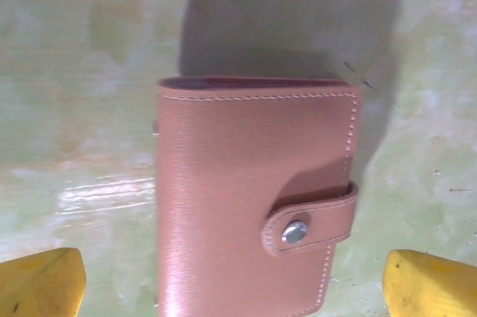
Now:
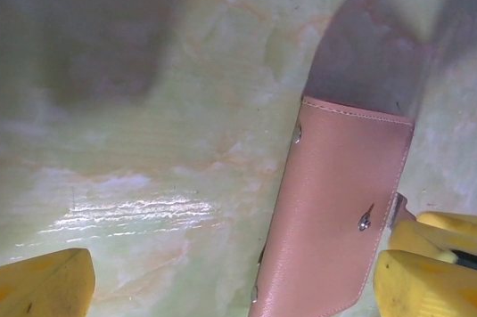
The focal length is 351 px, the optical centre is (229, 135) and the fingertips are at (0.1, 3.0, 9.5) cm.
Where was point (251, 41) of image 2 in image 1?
[67, 25]
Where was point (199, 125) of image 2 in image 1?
[28, 126]
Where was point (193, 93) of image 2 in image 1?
[7, 94]
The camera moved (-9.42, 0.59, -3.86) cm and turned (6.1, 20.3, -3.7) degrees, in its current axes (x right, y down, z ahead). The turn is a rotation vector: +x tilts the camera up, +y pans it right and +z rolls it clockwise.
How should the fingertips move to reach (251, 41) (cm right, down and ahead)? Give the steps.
Match in image 1: (67, 25)
Lens distortion: small
Corrected for the turn = (67, 25) rotated by (-6.1, -20.3, 3.7) degrees = (-103, 24)
Disparity in x = -103 - 251 = -354 px
Pixels from centre = -103 - 229 = -332 px
Depth = (focal length * move right - pixels from centre * move ahead) / disparity = (351 * (-9.42) - (-332) * (-3.86)) / (-354) = (-3306.42 - 1281.52) / (-354) = -4587.94 / (-354) = 13.0 cm
Right of the camera = (x - centre x) * depth / focal length = (251 - 229) * 13.0 / 351 = 0.8 cm
Down from the camera = (y - centre y) * depth / focal length = (41 - 135) * 13.0 / 351 = -3.5 cm
Offset = (right, down, depth) - fingertips = (0.8, -3.5, 13.0) - (0.1, 3.0, 9.5) = (0.7, -6.5, 3.5) cm
Is that point where the fingertips would close? no
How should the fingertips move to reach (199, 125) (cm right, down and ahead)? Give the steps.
Match in image 1: (28, 126)
Lens distortion: small
Corrected for the turn = (28, 126) rotated by (-6.1, -20.3, 3.7) degrees = (-191, 145)
Disparity in x = -191 - 199 = -390 px
Pixels from centre = -191 - 229 = -420 px
Depth = (focal length * move right - pixels from centre * move ahead) / disparity = (351 * (-9.42) - (-420) * (-3.86)) / (-390) = (-3306.42 - 1621.2) / (-390) = -4927.62 / (-390) = 12.6 cm
Right of the camera = (x - centre x) * depth / focal length = (199 - 229) * 12.6 / 351 = -1.1 cm
Down from the camera = (y - centre y) * depth / focal length = (125 - 135) * 12.6 / 351 = -0.4 cm
Offset = (right, down, depth) - fingertips = (-1.1, -0.4, 12.6) - (0.1, 3.0, 9.5) = (-1.2, -3.4, 3.1) cm
Is that point where the fingertips would close? no
